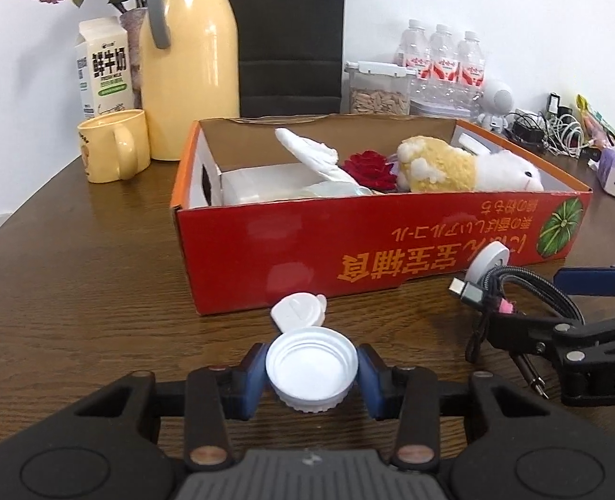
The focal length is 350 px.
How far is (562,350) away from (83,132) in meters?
0.491

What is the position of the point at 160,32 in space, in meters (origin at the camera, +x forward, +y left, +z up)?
(0.332, 0.173, 0.256)

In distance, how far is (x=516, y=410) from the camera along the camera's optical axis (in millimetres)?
74

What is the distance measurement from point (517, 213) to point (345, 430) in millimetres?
184

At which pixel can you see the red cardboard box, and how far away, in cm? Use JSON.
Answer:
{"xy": [363, 252], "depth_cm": 20.2}

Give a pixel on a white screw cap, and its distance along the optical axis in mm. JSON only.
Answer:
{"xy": [311, 366], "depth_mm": 136}

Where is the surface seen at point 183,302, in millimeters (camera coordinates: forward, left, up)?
(215, 80, -33)

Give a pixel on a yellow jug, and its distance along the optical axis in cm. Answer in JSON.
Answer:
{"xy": [191, 58], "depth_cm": 37.8}

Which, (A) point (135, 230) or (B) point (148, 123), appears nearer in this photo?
(A) point (135, 230)

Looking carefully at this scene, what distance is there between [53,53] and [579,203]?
2.962 ft

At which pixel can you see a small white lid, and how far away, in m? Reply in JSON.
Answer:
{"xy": [299, 311], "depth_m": 0.194}

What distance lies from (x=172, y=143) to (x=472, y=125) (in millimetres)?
385

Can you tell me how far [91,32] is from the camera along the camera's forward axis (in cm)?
38.9

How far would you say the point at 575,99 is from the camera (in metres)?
0.671

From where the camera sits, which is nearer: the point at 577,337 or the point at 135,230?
the point at 577,337

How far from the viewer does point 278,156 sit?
0.390m

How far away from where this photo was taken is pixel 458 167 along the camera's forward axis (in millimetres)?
246

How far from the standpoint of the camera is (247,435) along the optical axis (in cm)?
14.1

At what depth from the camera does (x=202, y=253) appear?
178 millimetres

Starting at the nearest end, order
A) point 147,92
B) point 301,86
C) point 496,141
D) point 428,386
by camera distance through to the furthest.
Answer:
point 428,386 < point 496,141 < point 147,92 < point 301,86

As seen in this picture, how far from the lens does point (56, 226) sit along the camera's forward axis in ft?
0.997
